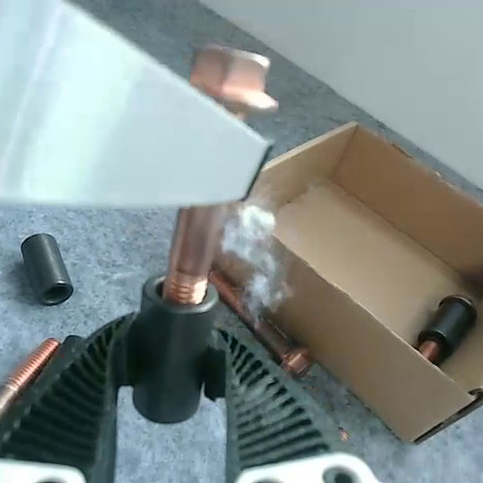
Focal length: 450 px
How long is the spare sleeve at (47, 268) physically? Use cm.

3.8cm

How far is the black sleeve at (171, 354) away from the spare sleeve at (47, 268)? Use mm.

135mm

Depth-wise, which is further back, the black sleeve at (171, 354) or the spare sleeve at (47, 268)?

the spare sleeve

